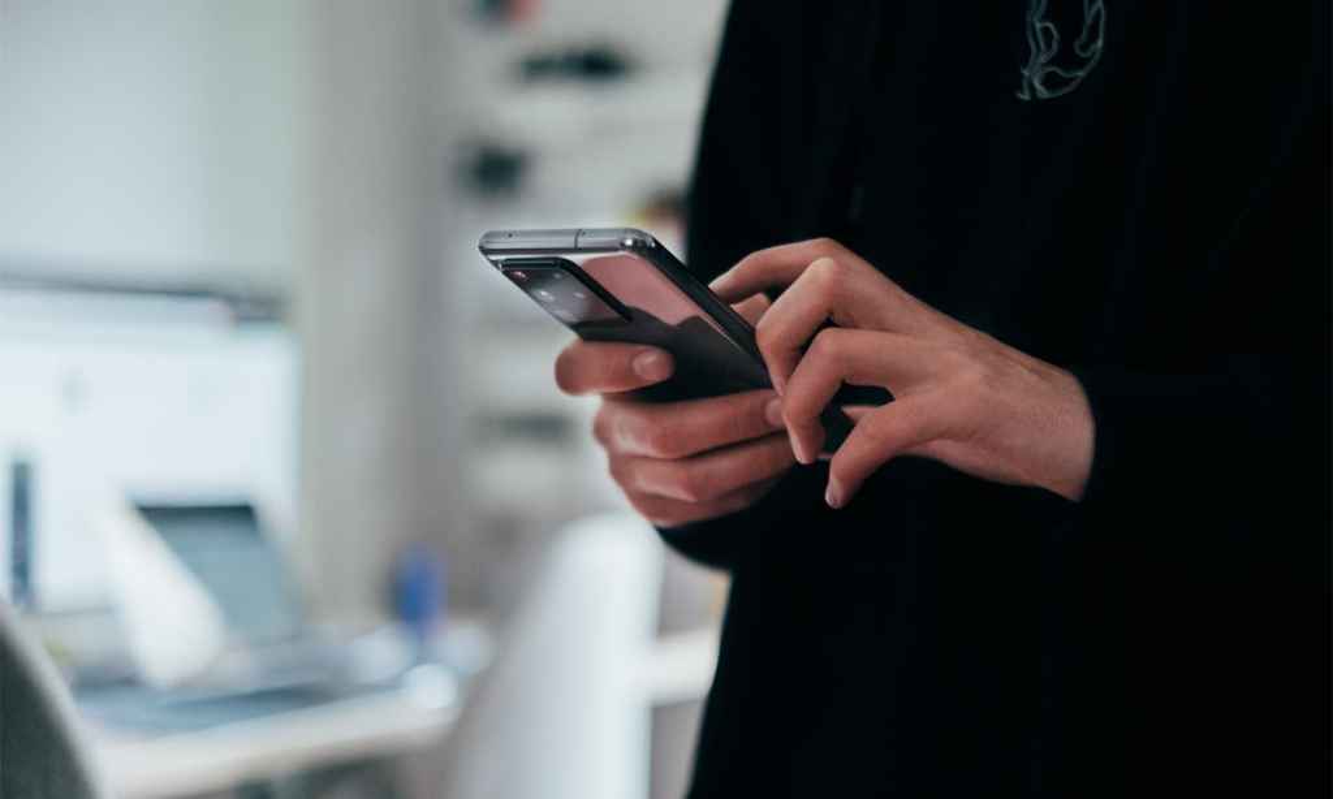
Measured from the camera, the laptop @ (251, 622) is 9.1 feet away.
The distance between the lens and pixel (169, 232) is 11.1 feet.
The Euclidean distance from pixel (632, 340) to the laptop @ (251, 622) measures 5.9 feet.
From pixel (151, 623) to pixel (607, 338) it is 5.2 feet.
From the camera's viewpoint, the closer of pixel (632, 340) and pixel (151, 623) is pixel (632, 340).
